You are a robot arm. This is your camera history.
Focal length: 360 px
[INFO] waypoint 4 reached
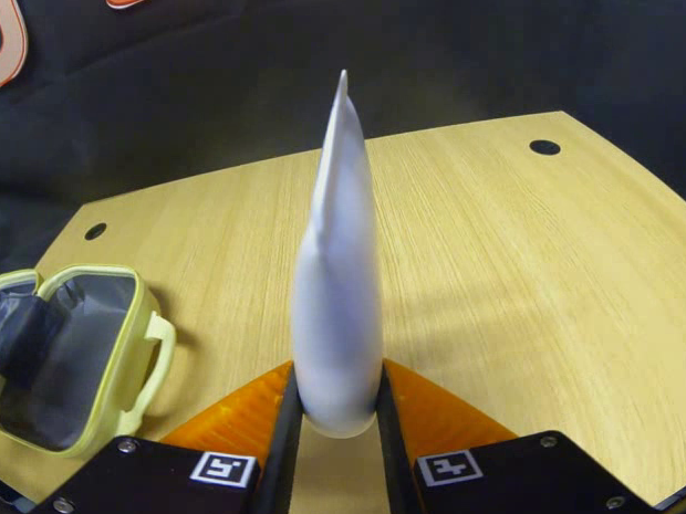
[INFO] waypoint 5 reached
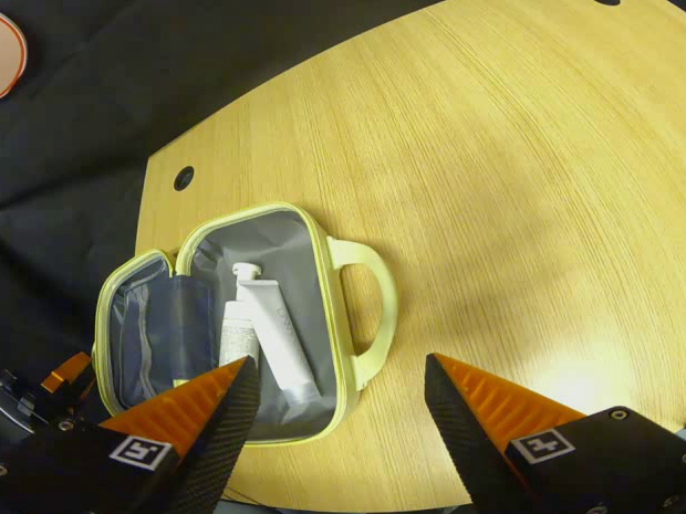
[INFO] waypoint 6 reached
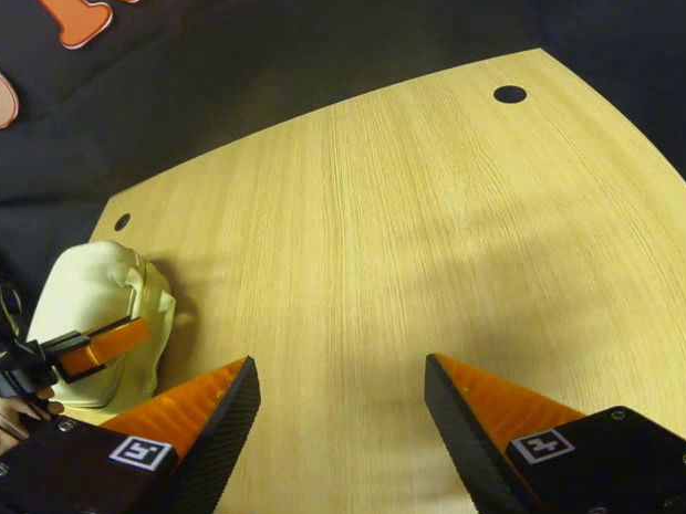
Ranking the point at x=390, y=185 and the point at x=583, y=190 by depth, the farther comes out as the point at x=390, y=185.
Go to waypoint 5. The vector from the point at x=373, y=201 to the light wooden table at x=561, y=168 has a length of 0.232 m.
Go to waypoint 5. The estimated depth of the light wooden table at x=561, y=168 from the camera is 0.334 m.
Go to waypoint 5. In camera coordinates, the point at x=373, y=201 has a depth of 0.422 m.
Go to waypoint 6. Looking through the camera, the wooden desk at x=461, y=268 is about 0.376 m away.
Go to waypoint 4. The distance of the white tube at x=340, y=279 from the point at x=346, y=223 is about 0.017 m.
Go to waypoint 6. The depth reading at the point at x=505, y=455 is 0.077 m.
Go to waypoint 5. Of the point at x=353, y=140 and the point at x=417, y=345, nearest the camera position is the point at x=417, y=345.
